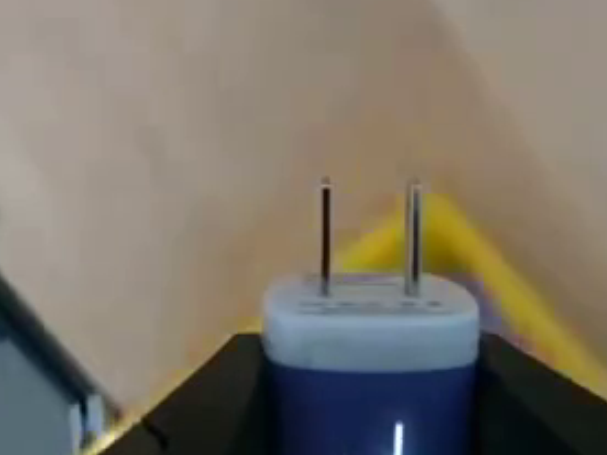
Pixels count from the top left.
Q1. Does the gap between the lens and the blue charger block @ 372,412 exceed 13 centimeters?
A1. No

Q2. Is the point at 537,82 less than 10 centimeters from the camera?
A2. No

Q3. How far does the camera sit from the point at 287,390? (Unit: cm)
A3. 8.9 centimeters

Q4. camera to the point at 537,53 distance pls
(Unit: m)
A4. 0.194 meters

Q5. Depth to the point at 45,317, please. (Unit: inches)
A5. 10.7 inches

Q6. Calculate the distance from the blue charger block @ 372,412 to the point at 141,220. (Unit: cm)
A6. 17.2 centimeters

